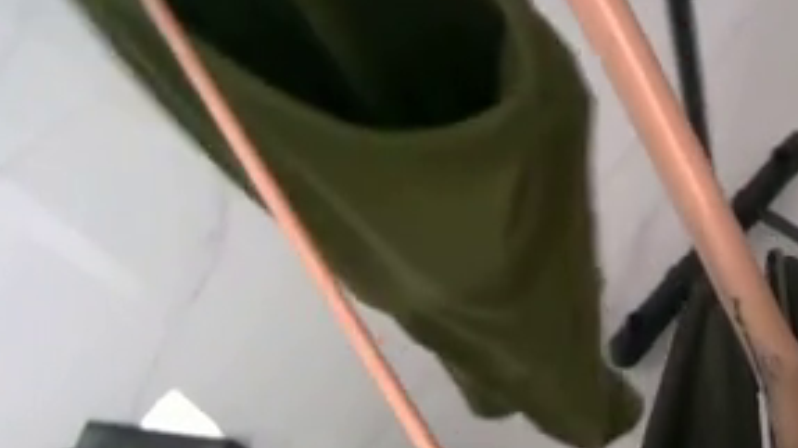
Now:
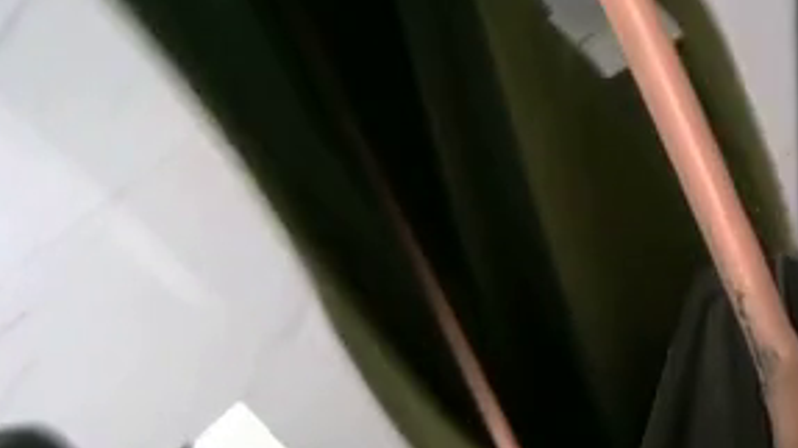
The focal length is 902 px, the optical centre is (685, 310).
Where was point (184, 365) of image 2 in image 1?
[88, 340]
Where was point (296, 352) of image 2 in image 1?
[202, 318]
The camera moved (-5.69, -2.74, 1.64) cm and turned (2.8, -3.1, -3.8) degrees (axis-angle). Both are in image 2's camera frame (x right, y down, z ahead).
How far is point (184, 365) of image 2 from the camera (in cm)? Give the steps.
Match in image 1: (88, 340)
Lens distortion: too large to triangulate
Estimated depth ≈ 124.9 cm
